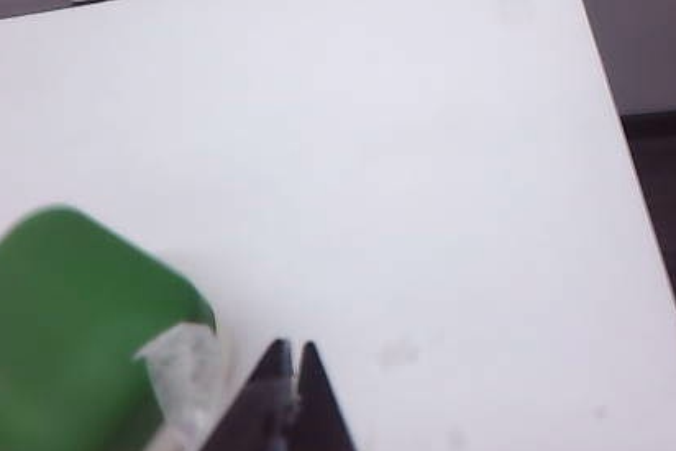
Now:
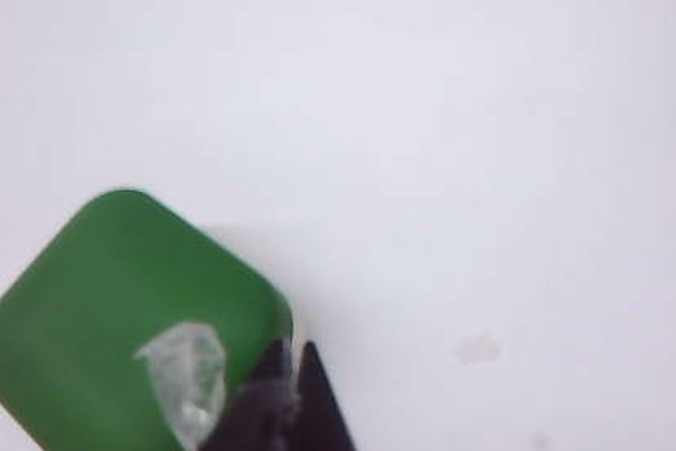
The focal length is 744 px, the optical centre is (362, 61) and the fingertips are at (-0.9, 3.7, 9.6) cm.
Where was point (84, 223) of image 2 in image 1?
[16, 238]
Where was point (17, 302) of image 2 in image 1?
out of view
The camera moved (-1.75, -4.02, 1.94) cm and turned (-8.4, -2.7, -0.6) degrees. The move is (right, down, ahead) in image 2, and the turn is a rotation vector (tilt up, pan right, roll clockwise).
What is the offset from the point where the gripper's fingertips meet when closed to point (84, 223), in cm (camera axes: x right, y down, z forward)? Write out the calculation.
In image 1: (16, 238)
Lens distortion: small
Without the rotation = (16, 238) rotated by (8.4, 2.7, 0.6) degrees = (64, 120)
Parallax in y = 120 - 223 = -103 px
Pixels from centre = 120 - 61 = 59 px
Depth = (focal length * move down - pixels from centre * move ahead) / parallax = (744 * (-4.02) - 59 * 1.94) / (-103) = (-2990.88 - 114.46) / (-103) = -3105.34 / (-103) = 30.1 cm
Right of the camera = (x - centre x) * depth / focal length = (84 - 362) * 30.1 / 744 = -11.2 cm
Down from the camera = (y - centre y) * depth / focal length = (223 - 61) * 30.1 / 744 = 6.6 cm
From the fingertips = (right, down, depth) - fingertips = (-11.2, 6.6, 30.1) - (-0.9, 3.7, 9.6) = (-10.3, 2.9, 20.5) cm
Between the fingers? no
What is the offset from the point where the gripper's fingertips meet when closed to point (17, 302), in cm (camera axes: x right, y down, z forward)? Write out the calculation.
In image 1: out of view, so can't triangulate
Depth by eye: about 27.8 cm
Right of the camera = (x - centre x) * depth / focal length = (17 - 362) * 27.8 / 744 = -12.9 cm
Down from the camera = (y - centre y) * depth / focal length = (302 - 61) * 27.8 / 744 = 9.0 cm
From the fingertips = (right, down, depth) - fingertips = (-12.9, 9.0, 27.8) - (-0.9, 3.7, 9.6) = (-12.0, 5.3, 18.2) cm
Between the fingers? no
